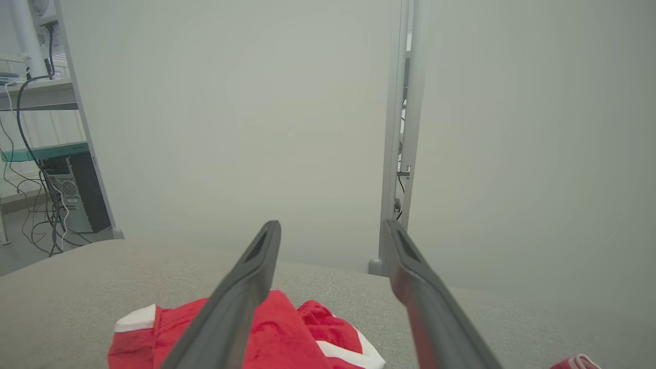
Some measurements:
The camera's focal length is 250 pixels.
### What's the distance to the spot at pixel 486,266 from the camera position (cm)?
63.6cm

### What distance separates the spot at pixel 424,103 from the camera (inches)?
22.2in

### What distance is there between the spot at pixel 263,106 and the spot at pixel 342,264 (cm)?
48.7cm

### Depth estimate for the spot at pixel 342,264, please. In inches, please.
29.2in

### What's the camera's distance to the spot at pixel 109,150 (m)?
0.819m

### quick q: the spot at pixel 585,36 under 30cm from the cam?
no

